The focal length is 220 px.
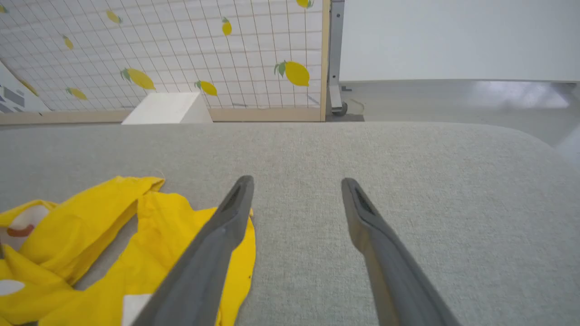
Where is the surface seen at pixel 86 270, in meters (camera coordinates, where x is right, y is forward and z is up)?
(-0.187, 0.196, -0.101)

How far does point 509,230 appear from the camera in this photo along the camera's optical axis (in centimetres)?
20.2

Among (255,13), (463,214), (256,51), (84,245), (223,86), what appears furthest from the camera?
(223,86)

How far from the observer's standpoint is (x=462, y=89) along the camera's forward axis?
3.061ft

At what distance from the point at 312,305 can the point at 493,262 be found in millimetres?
160

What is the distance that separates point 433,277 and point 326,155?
0.529 ft

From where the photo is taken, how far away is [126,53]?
0.748 m

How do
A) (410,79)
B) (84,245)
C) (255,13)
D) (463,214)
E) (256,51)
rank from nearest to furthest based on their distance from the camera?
(84,245) → (463,214) → (255,13) → (256,51) → (410,79)

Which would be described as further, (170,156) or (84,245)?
(170,156)

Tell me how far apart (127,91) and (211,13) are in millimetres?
504

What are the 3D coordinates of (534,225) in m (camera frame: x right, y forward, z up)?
(0.238, 0.205, -0.063)

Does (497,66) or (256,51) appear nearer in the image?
(256,51)

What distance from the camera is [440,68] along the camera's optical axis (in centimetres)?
87.7

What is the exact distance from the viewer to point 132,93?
87.4 centimetres

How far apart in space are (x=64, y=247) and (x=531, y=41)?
1.337 meters

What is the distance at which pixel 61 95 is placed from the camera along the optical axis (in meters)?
0.909

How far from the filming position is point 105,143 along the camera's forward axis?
0.330m

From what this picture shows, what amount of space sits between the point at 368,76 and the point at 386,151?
76.9 cm

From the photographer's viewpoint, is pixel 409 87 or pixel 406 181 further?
pixel 409 87

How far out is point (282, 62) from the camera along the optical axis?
72.7cm

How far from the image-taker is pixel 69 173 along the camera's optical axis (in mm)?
284

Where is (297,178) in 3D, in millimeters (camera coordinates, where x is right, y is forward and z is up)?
(9, 255, -19)

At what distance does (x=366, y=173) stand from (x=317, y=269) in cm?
12.3
